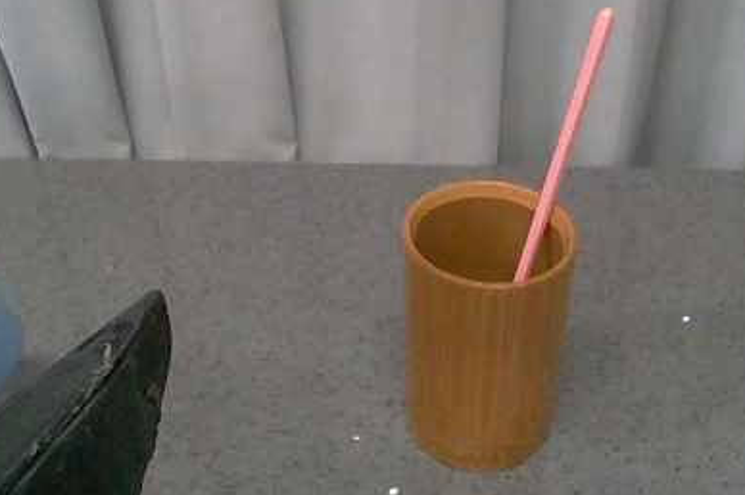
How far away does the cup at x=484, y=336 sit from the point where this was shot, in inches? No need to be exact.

roughly 14 inches

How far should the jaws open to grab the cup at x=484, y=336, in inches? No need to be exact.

roughly 3 inches

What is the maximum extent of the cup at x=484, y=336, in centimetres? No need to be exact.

roughly 15 centimetres

